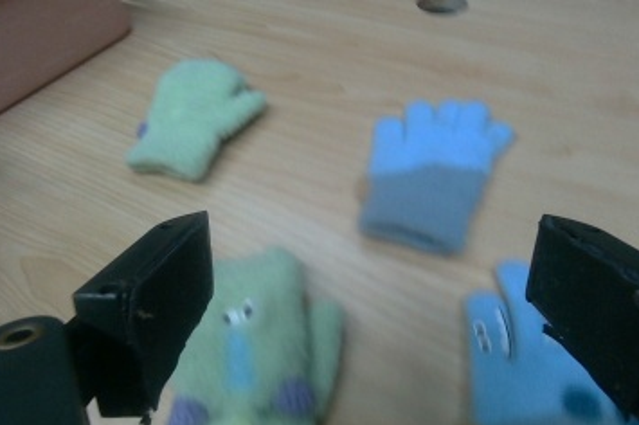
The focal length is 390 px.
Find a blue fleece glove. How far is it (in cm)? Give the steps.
Position in the image: (438, 148)
Endpoints: (373, 154), (483, 184)
Apparent span = √((483 − 373)² + (184 − 154)²) = 114 px
Actual span ≈ 7.0 cm
Depth = focal length × actual span ÷ apparent span = 390 × 7.0 ÷ 114 = 23.9 cm
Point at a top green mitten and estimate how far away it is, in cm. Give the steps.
Position in the image: (206, 105)
Endpoints: (141, 172), (234, 69)
Apparent span = √((234 − 141)² + (172 − 69)²) = 139 px
Actual span ≈ 10.0 cm
Depth = focal length × actual span ÷ apparent span = 390 × 10.0 ÷ 139 = 28.1 cm
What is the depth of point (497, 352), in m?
0.17
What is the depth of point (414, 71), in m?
0.32
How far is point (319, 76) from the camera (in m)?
0.32
